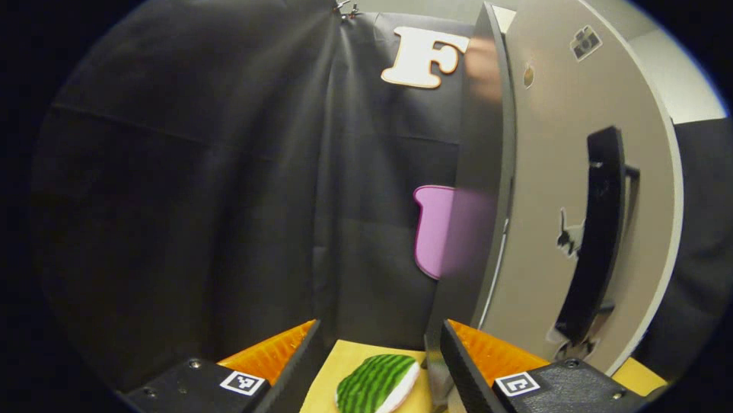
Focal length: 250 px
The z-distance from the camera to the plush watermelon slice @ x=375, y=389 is 13.7 inches.
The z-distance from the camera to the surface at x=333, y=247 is 26.2 inches.
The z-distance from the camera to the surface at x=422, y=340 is 26.6 inches.
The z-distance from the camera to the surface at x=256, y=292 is 17.6 inches.
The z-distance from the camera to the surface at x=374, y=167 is 26.5 inches.
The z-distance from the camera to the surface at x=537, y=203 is 9.0 inches.
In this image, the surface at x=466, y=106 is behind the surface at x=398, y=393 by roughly 7.2 inches.
